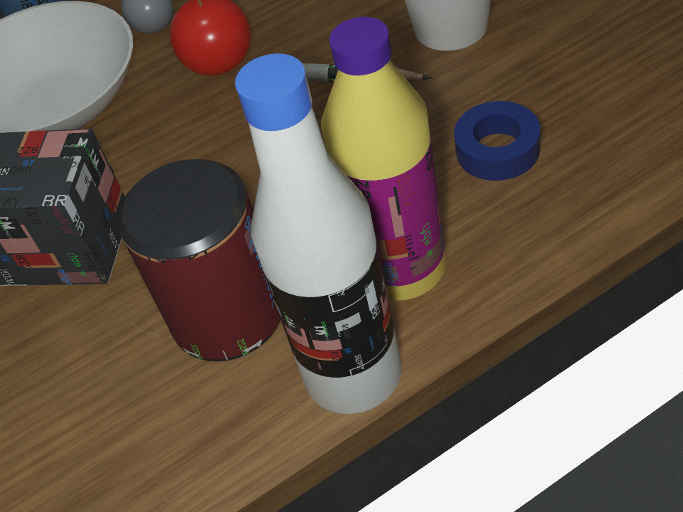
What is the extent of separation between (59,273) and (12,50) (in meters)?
0.25

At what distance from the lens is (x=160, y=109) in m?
0.78

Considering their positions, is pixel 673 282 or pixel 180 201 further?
pixel 673 282

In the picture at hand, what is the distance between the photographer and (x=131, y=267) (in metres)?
0.68

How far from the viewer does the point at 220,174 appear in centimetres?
56.1

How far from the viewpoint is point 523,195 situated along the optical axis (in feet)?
2.17

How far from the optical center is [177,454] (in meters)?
0.58

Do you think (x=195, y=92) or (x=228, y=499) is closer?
(x=228, y=499)

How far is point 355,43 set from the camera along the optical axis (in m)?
0.49

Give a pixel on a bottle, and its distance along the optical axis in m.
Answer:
[385,155], 0.524 m

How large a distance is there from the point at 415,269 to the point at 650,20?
0.30 metres

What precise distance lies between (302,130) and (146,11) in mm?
428

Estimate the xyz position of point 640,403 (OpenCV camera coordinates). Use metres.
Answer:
(0.067, 0.033, 0.221)

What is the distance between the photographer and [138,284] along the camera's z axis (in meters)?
0.67

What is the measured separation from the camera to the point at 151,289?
0.57 meters

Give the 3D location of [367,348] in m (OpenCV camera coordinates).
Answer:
(0.014, 0.049, 0.533)

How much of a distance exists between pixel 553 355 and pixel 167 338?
3.507 feet

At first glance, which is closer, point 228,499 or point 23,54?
point 228,499
